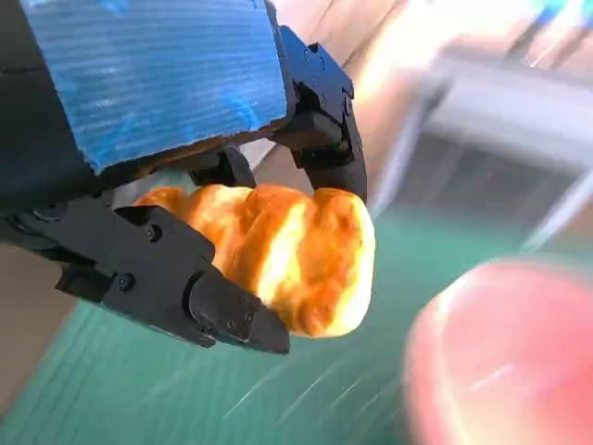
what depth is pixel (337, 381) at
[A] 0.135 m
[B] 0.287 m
B
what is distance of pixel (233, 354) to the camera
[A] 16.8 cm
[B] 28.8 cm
B
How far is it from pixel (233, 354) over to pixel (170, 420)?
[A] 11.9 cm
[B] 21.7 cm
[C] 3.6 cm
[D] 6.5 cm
D
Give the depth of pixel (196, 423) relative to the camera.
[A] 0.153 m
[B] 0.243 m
B
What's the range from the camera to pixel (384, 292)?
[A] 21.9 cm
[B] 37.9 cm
B
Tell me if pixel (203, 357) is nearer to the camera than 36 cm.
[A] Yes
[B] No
A
